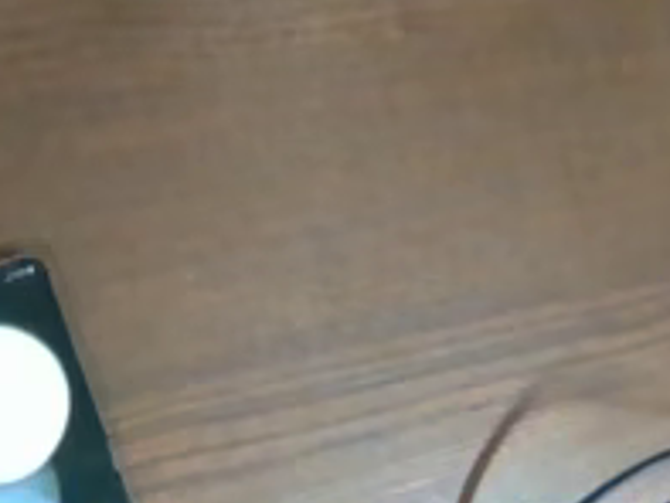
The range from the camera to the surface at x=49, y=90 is 43 centimeters.
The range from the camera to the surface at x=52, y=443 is 41 centimeters.
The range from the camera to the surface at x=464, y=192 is 52 centimeters.
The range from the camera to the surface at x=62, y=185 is 43 centimeters.
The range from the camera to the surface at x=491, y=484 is 50 centimeters.
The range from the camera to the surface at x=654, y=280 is 57 centimeters.
